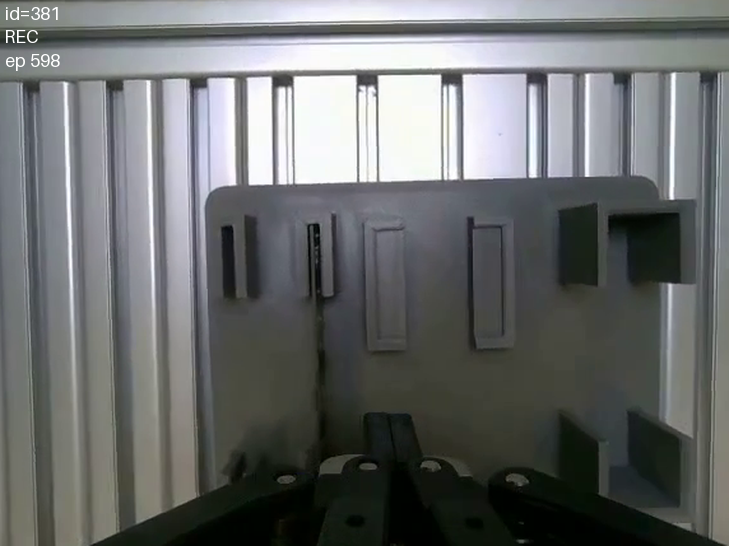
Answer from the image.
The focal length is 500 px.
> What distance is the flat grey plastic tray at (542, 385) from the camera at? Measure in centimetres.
23.2 cm.
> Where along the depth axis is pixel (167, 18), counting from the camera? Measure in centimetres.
23.0 cm.
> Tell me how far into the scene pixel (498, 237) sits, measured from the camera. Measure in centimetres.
22.1 cm.
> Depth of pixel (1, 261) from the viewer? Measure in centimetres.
23.4 cm.
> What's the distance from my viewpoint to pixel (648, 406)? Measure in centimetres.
23.4 cm.
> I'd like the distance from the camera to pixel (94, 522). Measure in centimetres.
23.8 cm.
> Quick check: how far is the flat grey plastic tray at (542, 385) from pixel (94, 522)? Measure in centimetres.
22.4 cm.
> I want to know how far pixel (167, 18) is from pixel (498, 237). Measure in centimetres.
18.3 cm.
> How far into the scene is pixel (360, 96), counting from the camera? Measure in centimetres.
23.8 cm.
